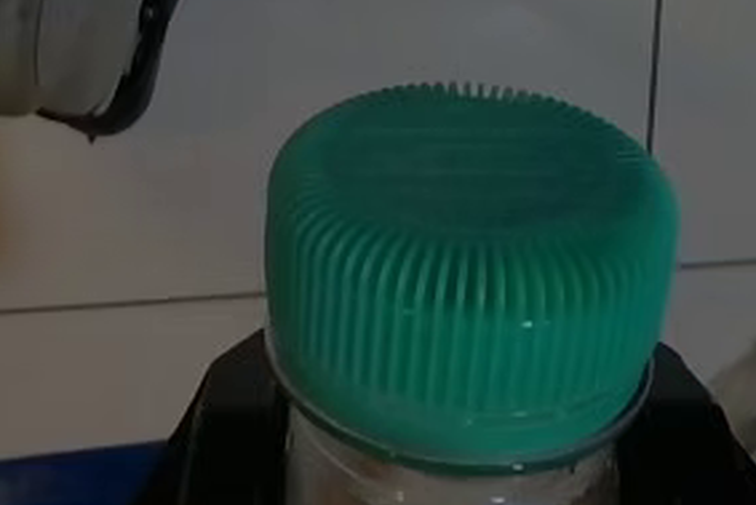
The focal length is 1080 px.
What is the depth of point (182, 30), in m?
0.655
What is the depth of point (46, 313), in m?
0.702
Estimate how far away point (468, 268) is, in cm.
6.5
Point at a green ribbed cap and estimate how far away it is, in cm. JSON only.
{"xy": [474, 244], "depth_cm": 6.6}
